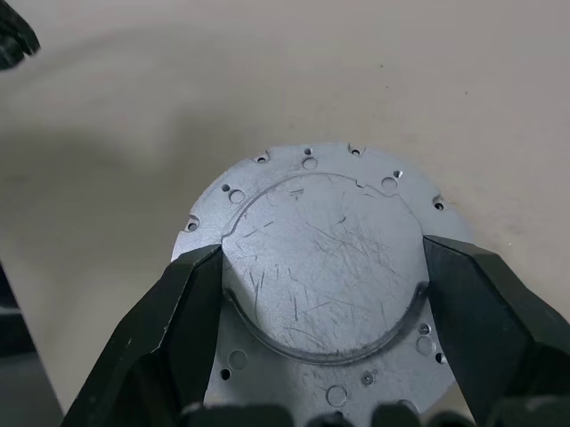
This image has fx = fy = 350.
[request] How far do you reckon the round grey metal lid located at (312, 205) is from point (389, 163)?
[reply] Best guess: 2.8cm.
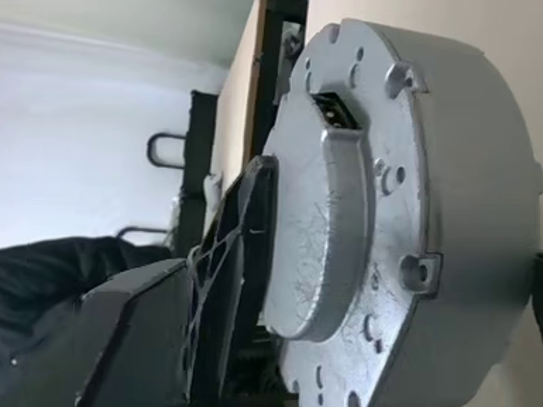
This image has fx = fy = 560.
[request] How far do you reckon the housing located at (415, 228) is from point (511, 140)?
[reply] Best guess: 2.6cm.
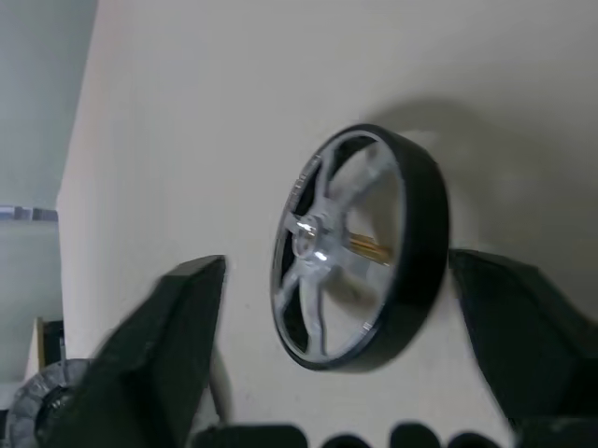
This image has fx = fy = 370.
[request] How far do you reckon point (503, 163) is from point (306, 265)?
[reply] Best guess: 7.2cm.
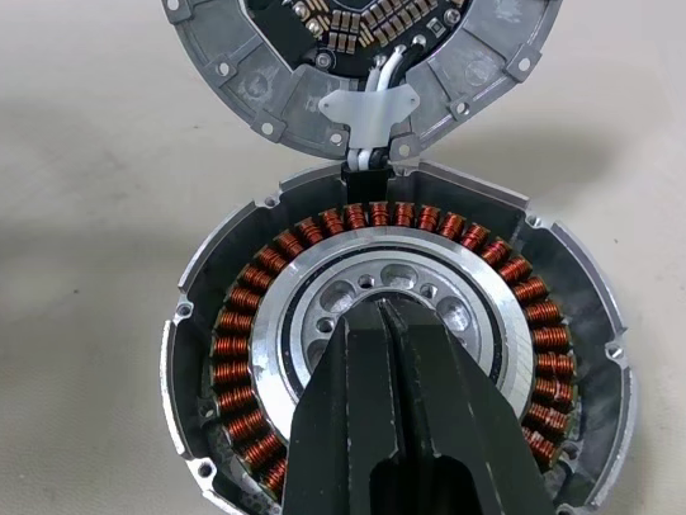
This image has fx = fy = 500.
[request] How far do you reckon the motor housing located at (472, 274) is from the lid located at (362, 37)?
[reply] Best guess: 6.0cm.
